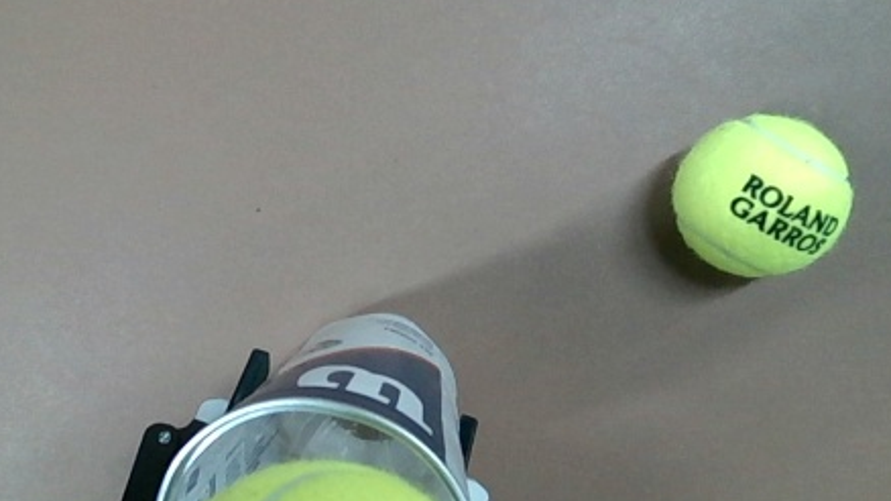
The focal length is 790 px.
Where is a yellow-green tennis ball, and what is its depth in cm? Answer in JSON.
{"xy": [761, 188], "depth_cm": 30.6}
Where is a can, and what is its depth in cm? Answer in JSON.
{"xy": [363, 396], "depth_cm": 18.5}
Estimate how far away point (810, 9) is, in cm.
35.8
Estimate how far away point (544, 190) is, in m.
0.372
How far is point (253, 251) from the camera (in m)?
0.385
